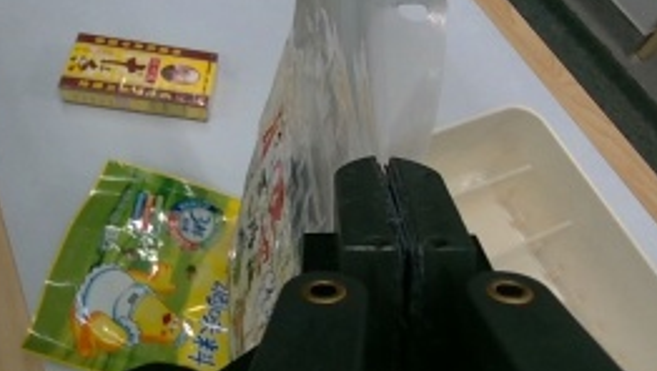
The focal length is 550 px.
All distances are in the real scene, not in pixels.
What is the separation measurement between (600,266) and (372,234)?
365 mm

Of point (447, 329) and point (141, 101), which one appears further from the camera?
point (141, 101)

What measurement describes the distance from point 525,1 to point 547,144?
1347 mm

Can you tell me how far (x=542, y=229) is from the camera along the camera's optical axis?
429mm

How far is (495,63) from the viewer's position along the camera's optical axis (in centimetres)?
55.2

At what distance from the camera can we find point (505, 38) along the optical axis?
571mm

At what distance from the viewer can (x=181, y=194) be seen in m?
0.405

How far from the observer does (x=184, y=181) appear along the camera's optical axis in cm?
41.5

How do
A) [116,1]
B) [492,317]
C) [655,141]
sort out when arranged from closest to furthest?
[492,317], [116,1], [655,141]

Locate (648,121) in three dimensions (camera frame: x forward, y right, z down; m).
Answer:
(1.403, 0.836, -0.167)

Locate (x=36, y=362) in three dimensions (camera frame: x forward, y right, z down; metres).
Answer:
(0.364, -0.193, 0.117)

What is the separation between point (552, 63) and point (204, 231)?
422 mm

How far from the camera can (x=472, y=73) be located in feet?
1.770

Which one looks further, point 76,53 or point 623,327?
point 76,53

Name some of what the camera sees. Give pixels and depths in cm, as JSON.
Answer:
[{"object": "tray", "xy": [560, 244], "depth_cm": 41.8}, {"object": "pouch", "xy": [139, 282], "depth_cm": 36.8}]

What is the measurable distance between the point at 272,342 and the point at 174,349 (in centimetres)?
33.3

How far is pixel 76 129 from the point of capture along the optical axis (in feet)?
1.456

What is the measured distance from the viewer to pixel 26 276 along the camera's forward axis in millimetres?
384
